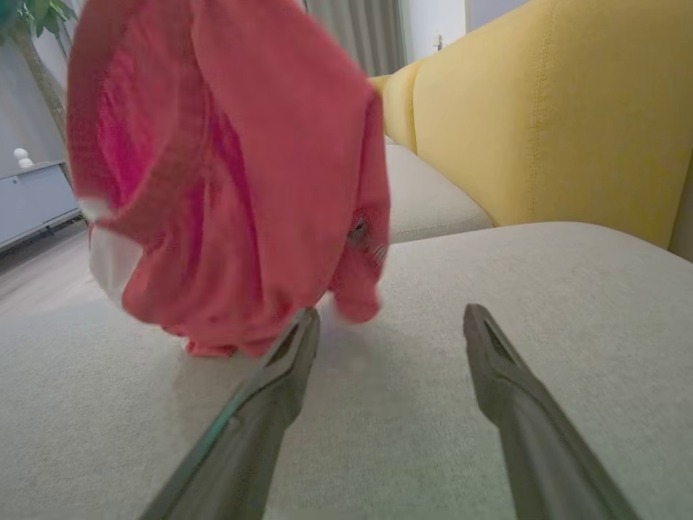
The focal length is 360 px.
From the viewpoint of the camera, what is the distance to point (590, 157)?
536 millimetres

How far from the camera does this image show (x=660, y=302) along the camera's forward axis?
10.40 inches

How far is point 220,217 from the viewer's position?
0.194 metres

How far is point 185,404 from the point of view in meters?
0.256

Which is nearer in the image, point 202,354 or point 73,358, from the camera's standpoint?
point 202,354

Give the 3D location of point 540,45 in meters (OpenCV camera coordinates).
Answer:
(0.288, -0.321, 0.518)

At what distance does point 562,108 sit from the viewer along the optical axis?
520mm

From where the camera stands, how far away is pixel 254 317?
22.8cm

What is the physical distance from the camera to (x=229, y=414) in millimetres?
74

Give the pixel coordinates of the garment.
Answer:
(234, 181)

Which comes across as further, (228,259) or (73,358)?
(73,358)

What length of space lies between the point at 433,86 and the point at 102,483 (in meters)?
1.227

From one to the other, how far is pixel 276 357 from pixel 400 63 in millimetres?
3829

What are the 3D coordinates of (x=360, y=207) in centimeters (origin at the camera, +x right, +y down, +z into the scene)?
(0.8, -3.0, 20.7)

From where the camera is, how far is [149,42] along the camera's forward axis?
159 mm

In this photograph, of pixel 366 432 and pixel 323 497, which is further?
pixel 366 432

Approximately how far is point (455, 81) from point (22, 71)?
354.9 cm

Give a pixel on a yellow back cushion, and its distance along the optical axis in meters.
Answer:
[551,108], 0.526 meters

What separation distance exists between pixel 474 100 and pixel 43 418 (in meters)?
0.829
